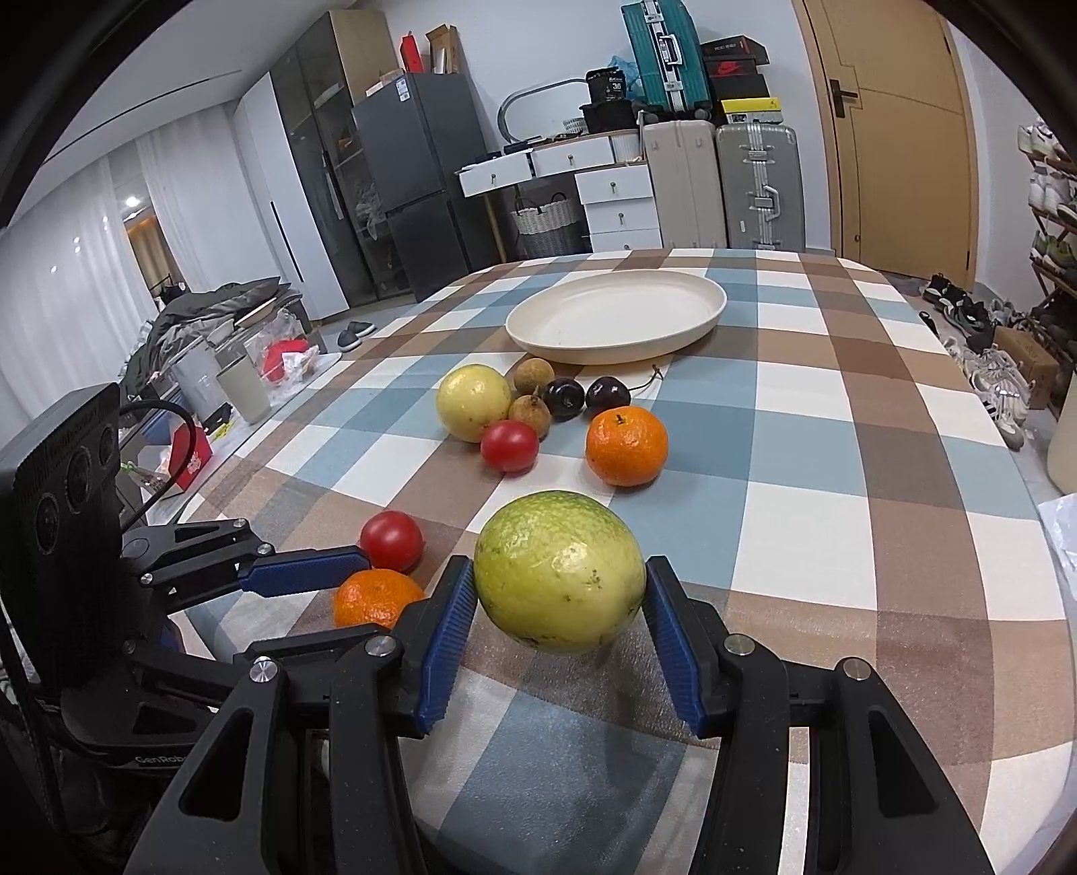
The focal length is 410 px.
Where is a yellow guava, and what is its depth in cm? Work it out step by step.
Position in the image: (472, 402)
Endpoints: (443, 426), (501, 374)
Size in pixels = √((501 - 443)² + (426 - 374)²) = 78 px
Actual size ≈ 5.4 cm
Distance = focal length · actual size / size in pixels = 410 · 5.4 / 78 = 28.4 cm
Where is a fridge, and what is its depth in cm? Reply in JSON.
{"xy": [418, 176], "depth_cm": 200.2}
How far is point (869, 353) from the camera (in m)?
0.290
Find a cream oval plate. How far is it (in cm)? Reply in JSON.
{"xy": [616, 314], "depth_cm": 42.5}
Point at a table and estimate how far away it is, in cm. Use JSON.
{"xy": [370, 410], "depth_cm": 39.1}
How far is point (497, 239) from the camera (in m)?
2.340
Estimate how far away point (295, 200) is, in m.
2.527
